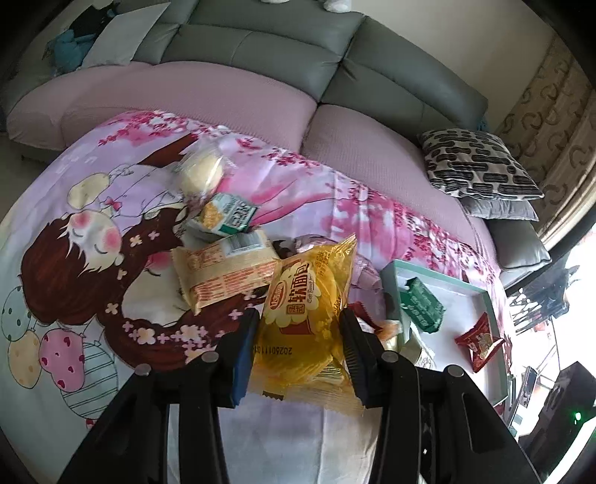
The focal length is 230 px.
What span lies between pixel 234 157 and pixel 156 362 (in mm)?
294

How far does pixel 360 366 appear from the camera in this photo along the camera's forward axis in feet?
0.26

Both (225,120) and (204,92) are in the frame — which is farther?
(204,92)

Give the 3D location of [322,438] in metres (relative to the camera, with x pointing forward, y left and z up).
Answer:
(0.161, -0.024, -0.167)

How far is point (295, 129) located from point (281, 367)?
22.23 inches

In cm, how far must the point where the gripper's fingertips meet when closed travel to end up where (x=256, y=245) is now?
9.4

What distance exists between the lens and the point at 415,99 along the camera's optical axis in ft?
2.41

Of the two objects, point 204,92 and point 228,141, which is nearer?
point 228,141

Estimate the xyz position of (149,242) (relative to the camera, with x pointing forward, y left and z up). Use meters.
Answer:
(0.204, 0.155, 0.015)

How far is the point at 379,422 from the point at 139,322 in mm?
257

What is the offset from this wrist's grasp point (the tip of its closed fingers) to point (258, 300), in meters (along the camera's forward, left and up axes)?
(0.090, 0.038, -0.009)

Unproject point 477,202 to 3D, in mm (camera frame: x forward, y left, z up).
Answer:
(547, -573, 171)

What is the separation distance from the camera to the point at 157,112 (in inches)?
12.84

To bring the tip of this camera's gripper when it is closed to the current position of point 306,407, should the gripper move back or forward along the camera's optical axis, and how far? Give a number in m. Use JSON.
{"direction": "forward", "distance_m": 0.046}

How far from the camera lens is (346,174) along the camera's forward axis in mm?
441

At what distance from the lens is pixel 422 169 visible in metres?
0.58

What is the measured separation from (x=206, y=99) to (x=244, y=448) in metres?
0.64

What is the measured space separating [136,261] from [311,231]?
212 millimetres

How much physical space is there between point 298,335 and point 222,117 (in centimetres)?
48.6

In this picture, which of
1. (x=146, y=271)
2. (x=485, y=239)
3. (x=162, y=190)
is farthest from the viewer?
(x=485, y=239)

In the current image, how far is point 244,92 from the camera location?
518mm

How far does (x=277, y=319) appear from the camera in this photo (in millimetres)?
107

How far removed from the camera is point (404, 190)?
47.9 cm

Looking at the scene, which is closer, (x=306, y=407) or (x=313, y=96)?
(x=306, y=407)

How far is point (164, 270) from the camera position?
0.20 metres

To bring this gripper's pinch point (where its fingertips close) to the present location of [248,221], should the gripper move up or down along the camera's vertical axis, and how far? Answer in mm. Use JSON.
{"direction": "up", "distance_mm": 72}

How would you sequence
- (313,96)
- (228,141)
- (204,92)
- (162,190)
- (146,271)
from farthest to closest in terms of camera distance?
(313,96) → (204,92) → (228,141) → (162,190) → (146,271)
